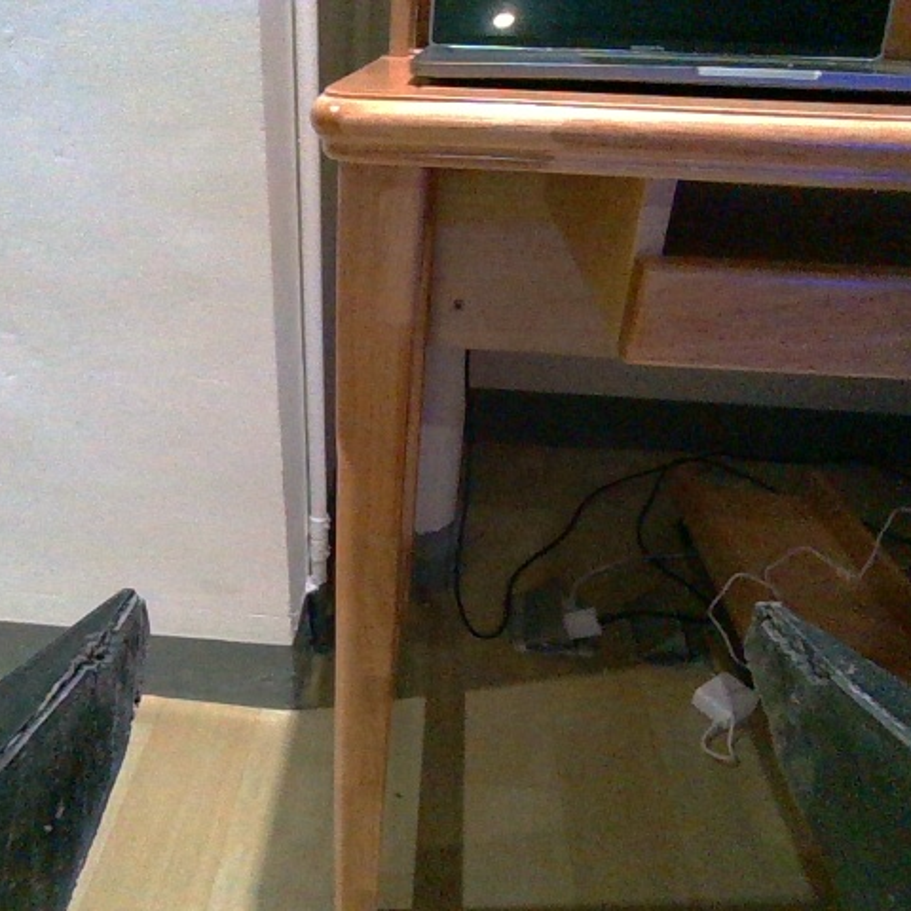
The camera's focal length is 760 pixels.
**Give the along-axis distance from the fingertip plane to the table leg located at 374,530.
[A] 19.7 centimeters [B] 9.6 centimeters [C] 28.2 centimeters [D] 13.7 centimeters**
C

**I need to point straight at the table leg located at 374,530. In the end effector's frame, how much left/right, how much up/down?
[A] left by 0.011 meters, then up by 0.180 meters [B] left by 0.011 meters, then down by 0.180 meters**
B

